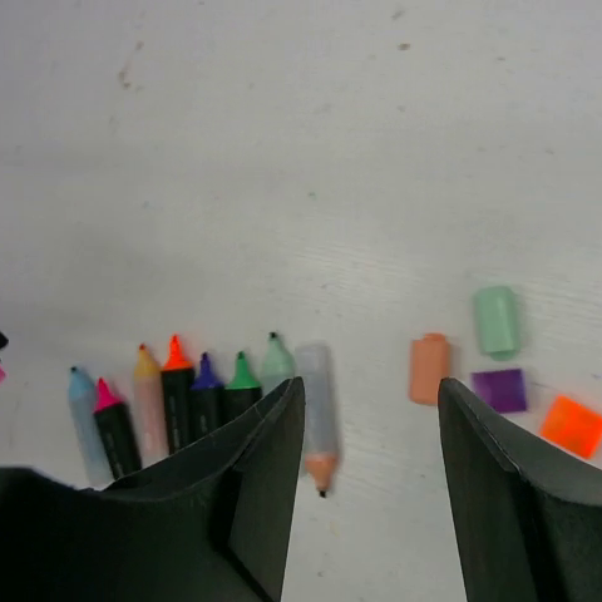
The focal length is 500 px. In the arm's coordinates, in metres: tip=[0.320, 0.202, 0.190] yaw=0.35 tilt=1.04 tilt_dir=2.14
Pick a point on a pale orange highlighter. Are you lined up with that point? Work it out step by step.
Pale orange highlighter: at (430, 354)
Spot straight below the gripper: (470, 368)
Gap right in the image ≈ -0.022 m
Gap up in the image ≈ 0.010 m
Image right, in the arm's axes = (cos(yaw), sin(yaw)) = (cos(0.35), sin(0.35)) = (0.939, 0.343)
Image up, in the arm's axes = (-sin(yaw), cos(yaw)) = (-0.343, 0.939)
Move = gap right · image right + gap up · image up = -0.022 · (0.939, 0.343) + 0.010 · (-0.343, 0.939) = (-0.024, 0.002) m
Target = tip + move = (0.320, 0.202) + (-0.024, 0.002) = (0.296, 0.204) m
Length of the move = √((-0.024)² + 0.002²) = 0.024 m
Lined up (within 0.02 m)? 0.024 ≥ 0.02, so no
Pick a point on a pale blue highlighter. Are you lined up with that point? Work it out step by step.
Pale blue highlighter: at (82, 385)
Spot straight below the gripper: (470, 368)
Gap right in the image ≈ -0.320 m
Gap up in the image ≈ -0.015 m
Image right, in the arm's axes = (cos(yaw), sin(yaw)) = (cos(0.35), sin(0.35)) = (0.939, 0.343)
Image up, in the arm's axes = (-sin(yaw), cos(yaw)) = (-0.343, 0.939)
Move = gap right · image right + gap up · image up = -0.320 · (0.939, 0.343) + (-0.015) · (-0.343, 0.939) = (-0.295, -0.124) m
Target = tip + move = (0.320, 0.202) + (-0.295, -0.124) = (0.025, 0.078) m
Length of the move = √((-0.295)² + (-0.124)²) = 0.320 m
Lined up (within 0.02 m)? 0.320 ≥ 0.02, so no
